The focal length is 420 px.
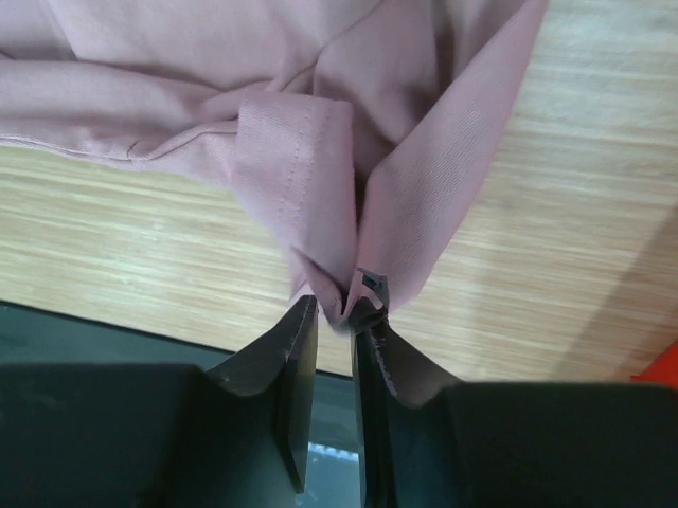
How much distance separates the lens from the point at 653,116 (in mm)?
135

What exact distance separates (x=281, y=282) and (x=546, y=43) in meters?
0.164

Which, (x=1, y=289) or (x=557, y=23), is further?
(x=1, y=289)

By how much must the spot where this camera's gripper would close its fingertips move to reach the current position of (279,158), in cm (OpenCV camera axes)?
(-2.0, -5.4, 0.7)

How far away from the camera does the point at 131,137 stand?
0.179 metres

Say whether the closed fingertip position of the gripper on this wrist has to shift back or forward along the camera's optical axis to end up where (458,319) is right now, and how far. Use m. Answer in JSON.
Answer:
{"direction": "forward", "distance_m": 0.071}

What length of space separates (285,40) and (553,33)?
87 mm

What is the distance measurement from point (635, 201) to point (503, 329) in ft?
0.296

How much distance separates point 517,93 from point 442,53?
29 millimetres

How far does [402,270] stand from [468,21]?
87 millimetres

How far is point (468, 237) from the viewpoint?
0.184 m

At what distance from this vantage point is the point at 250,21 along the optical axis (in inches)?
5.62

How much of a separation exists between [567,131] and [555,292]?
0.267 feet

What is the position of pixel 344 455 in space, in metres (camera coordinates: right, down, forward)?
(0.004, 0.176, 0.359)

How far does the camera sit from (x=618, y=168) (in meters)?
0.149

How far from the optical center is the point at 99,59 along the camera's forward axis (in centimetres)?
16.4

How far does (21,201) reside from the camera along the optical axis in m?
0.237

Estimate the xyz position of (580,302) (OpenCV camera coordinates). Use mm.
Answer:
(113, 23, 194)

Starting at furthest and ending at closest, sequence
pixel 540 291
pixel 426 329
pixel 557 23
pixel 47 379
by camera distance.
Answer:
pixel 426 329
pixel 540 291
pixel 557 23
pixel 47 379

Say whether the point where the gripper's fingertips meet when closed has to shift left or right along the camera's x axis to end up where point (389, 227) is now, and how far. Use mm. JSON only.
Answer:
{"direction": "right", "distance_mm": 21}

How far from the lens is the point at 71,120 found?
0.602 feet

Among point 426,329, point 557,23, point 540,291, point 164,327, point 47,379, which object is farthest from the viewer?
point 164,327

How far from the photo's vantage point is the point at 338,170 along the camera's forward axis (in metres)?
0.150

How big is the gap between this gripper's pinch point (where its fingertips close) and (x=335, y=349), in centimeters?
12.4

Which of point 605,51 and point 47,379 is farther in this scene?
point 605,51

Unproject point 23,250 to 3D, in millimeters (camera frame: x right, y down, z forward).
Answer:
(-208, -2, 269)
